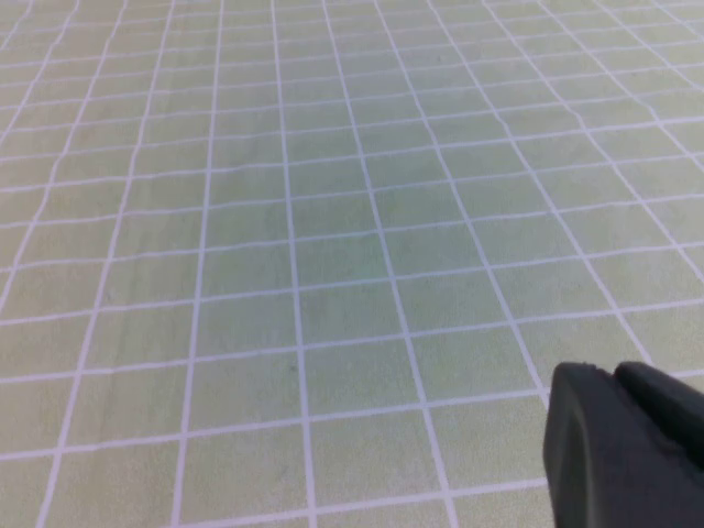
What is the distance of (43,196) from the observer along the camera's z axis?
1.469 ft

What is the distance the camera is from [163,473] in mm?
284

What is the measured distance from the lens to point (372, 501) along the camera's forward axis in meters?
0.272

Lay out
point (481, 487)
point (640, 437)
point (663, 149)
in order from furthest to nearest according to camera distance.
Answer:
point (663, 149) → point (481, 487) → point (640, 437)

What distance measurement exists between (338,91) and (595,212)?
23.9cm

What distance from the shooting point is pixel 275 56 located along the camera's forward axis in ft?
1.980

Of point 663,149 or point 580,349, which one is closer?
point 580,349

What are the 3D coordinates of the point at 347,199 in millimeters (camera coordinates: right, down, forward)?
(-1, -47, 428)

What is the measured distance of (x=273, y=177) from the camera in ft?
1.483

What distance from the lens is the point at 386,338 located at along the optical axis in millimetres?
336

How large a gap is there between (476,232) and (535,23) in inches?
12.44

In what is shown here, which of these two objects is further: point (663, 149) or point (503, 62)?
point (503, 62)

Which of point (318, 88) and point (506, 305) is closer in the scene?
point (506, 305)

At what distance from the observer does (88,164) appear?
476mm

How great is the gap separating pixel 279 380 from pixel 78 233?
0.590 ft

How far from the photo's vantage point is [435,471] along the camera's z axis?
280mm

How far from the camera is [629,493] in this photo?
68mm

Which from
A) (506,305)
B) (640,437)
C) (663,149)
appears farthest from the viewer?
(663,149)

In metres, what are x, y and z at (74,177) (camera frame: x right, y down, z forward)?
(-0.190, -0.066, 0.464)

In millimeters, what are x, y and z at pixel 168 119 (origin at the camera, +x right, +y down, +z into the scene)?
(-140, -120, 523)

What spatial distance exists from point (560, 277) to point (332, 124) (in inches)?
8.72

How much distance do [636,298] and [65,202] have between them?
35.3cm

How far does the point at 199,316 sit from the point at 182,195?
11.9 centimetres
